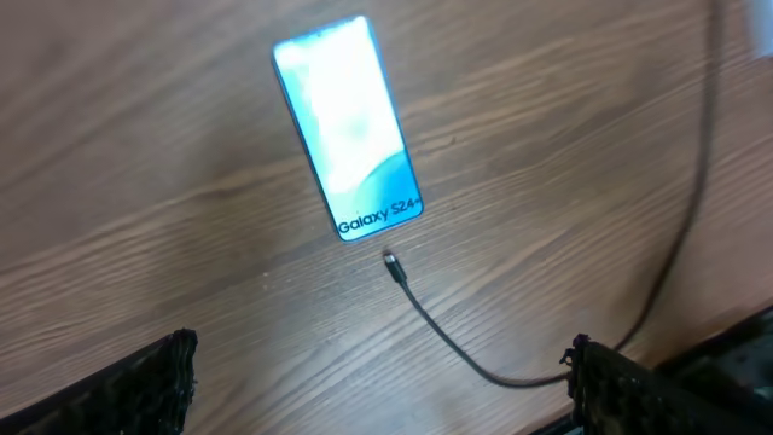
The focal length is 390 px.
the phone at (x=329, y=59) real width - 7.2 cm
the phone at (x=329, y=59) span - 15.5 cm
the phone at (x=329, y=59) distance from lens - 28.2 cm
